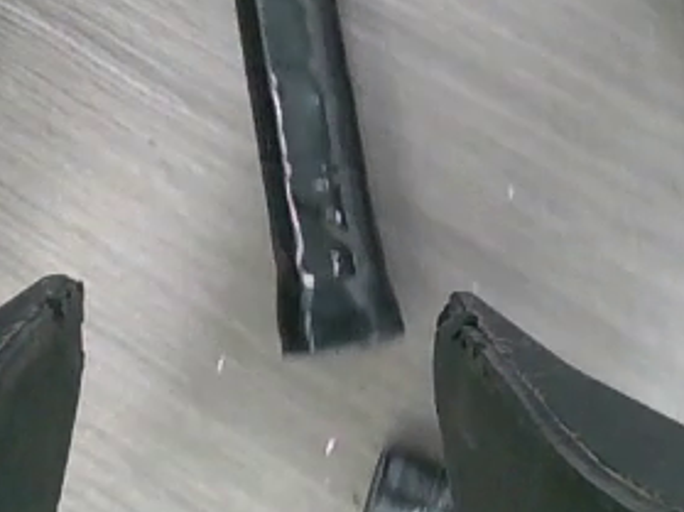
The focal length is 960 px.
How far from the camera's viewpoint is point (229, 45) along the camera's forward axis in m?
0.247

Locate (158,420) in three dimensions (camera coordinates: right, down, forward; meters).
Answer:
(-0.048, 0.042, 0.249)

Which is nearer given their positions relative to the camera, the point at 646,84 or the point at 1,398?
the point at 1,398

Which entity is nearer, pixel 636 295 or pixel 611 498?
pixel 611 498

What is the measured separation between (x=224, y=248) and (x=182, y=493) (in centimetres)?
6.4

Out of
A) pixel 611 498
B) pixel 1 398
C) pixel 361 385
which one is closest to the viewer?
pixel 611 498

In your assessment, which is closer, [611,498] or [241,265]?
[611,498]

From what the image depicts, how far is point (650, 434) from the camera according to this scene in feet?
0.302

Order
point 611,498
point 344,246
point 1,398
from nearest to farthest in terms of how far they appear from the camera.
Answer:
point 611,498 → point 1,398 → point 344,246

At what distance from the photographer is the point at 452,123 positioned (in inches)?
9.55

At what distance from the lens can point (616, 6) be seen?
0.239 m

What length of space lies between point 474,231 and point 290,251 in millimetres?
49

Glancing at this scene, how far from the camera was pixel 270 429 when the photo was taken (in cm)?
24.7

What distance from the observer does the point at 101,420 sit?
25.0 centimetres

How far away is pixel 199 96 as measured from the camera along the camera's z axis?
0.247 meters

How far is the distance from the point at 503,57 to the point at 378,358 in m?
0.082

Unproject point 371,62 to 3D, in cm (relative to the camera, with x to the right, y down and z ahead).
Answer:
(0.7, -5.0, 24.4)

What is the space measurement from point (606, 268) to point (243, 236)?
90 millimetres

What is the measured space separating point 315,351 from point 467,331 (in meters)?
0.097

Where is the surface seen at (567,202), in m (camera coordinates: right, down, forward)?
(0.055, -0.014, 0.241)

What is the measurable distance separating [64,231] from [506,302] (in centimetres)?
11.5

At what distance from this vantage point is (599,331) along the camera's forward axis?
0.789ft

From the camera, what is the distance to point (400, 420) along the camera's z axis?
244 mm
